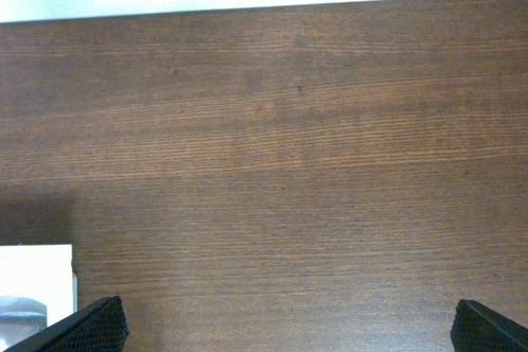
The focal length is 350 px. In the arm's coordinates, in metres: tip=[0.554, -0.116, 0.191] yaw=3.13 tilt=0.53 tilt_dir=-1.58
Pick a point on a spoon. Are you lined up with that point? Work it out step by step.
Spoon: at (9, 328)
Going straight down, the gripper lands at: (287, 253)
Gap right in the image ≈ -0.228 m
Gap up in the image ≈ -0.062 m
Image right, in the arm's axes = (cos(yaw), sin(yaw)) = (cos(3.13), sin(3.13)) = (-1.000, 0.012)
Image up, in the arm's axes = (-sin(yaw), cos(yaw)) = (-0.012, -1.000)
Move = gap right × image right + gap up × image up = -0.228 × (-1.000, 0.012) + (-0.062) × (-0.012, -1.000) = (0.229, 0.059) m
Goal = tip + move = (0.554, -0.116) + (0.229, 0.059) = (0.783, -0.057) m
Length of the move = √(0.229² + 0.059²) = 0.236 m
Lined up (within 0.02 m)? 0.236 ≥ 0.02, so no
